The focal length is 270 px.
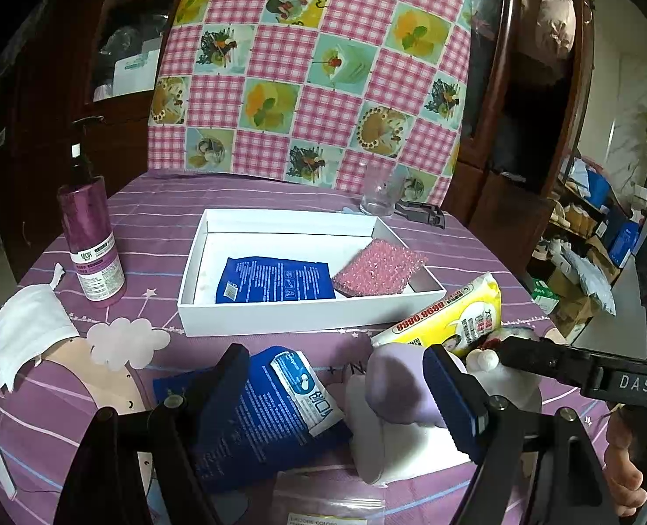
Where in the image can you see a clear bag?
(325,524)

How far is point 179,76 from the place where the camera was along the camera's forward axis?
0.418 m

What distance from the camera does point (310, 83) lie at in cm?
45.7

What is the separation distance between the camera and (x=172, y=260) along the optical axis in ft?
0.998

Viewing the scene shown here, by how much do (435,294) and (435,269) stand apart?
0.452 ft

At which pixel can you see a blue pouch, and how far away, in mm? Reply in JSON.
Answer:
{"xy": [275, 280], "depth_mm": 291}

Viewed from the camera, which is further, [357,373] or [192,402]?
[357,373]

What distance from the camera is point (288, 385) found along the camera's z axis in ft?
0.626

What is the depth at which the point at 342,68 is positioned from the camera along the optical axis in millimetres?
431

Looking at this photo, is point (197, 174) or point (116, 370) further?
point (197, 174)

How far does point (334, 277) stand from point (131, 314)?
0.230 meters

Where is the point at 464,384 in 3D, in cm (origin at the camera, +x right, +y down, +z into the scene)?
(4.9, 4.3, 7.8)

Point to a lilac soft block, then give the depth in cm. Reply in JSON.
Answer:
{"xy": [395, 391], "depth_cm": 11.7}

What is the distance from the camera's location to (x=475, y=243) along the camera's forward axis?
0.517 meters

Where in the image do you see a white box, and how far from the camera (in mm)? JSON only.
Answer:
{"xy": [286, 320], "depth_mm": 230}

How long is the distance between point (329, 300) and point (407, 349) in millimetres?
103

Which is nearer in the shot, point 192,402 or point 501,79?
point 192,402

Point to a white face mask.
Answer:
(28, 328)

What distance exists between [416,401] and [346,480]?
8.6cm

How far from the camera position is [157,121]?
475 mm

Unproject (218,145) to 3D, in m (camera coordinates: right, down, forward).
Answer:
(-0.242, -0.269, 0.541)

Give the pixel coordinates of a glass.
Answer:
(380, 190)

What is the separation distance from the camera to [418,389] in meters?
0.115
